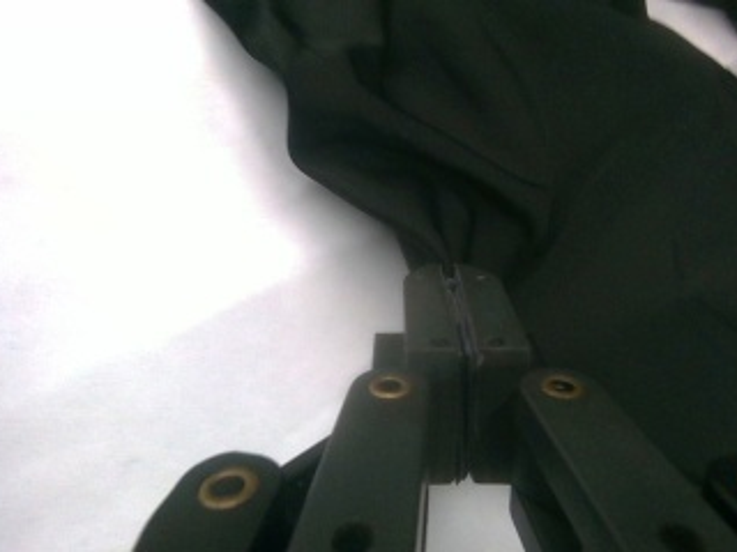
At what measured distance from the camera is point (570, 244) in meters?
0.13

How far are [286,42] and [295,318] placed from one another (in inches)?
2.97

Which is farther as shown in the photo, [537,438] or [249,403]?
[249,403]

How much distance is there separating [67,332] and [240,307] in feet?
0.12

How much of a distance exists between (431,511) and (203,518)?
0.248 ft

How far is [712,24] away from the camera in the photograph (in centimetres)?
19.4

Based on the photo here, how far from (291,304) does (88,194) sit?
0.06 metres

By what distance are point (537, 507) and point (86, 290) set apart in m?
0.11

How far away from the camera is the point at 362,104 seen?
0.402ft

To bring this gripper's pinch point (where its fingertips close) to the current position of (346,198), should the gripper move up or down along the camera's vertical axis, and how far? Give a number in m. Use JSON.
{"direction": "up", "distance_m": 0.026}

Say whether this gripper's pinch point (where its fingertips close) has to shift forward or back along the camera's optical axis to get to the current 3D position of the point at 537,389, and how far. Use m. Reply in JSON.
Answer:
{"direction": "back", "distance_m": 0.043}

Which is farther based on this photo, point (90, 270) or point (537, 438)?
point (90, 270)

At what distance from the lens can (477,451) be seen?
0.08 meters

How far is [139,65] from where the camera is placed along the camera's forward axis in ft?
0.47

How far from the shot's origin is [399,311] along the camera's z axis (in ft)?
0.43

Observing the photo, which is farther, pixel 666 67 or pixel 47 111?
pixel 666 67

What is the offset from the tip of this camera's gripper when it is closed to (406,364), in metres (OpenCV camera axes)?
(-0.011, 0.006, -0.035)

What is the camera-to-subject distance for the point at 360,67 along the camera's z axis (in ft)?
0.44

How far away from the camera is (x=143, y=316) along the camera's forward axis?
0.394 feet

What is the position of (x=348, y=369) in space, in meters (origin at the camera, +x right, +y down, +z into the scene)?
(-0.005, 0.023, 0.124)

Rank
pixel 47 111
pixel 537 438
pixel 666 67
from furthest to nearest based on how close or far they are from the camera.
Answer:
pixel 666 67, pixel 47 111, pixel 537 438

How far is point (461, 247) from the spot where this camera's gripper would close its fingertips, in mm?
17

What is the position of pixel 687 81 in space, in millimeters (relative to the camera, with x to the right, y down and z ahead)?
(111, -68, 167)

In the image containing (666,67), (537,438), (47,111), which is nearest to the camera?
(537,438)

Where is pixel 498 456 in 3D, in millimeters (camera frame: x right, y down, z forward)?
(21, 29, 78)

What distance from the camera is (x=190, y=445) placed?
112mm

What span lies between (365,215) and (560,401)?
0.07 meters
